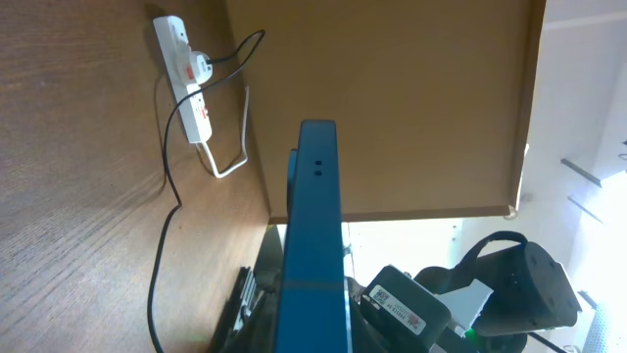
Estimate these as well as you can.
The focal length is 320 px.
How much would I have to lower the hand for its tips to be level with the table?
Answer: 10.3 inches.
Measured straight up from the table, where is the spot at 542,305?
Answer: 15.3 inches.
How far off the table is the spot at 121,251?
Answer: 0.0 inches.
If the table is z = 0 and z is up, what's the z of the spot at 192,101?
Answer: 1.0 inches.
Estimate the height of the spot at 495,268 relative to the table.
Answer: 14.8 inches.
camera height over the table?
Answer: 10.9 inches.
